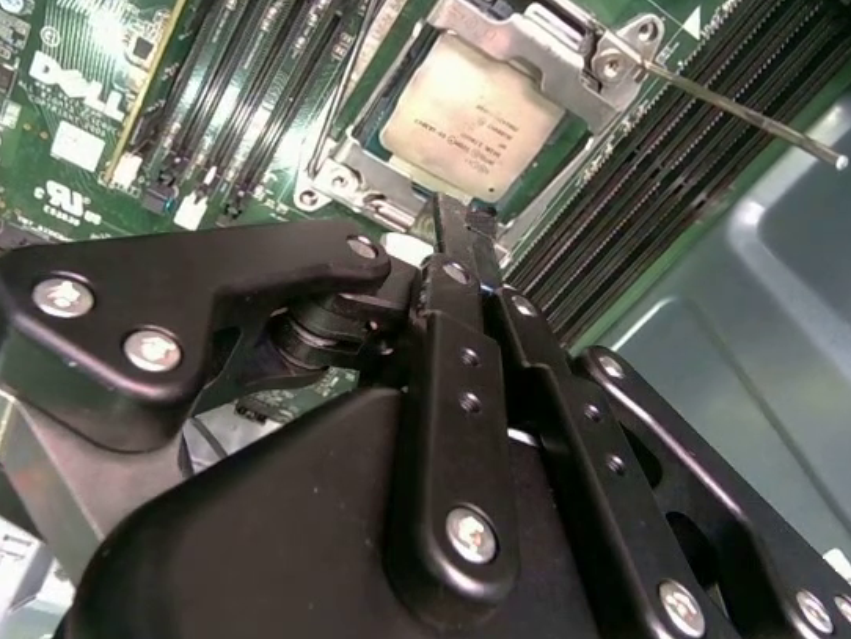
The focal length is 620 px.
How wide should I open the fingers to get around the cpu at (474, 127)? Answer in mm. Approximately 43 millimetres
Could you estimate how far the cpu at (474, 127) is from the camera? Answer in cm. Approximately 17.7 centimetres
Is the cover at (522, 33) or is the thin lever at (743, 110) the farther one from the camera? The cover
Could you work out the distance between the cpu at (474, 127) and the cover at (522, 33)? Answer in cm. Approximately 2.8 centimetres
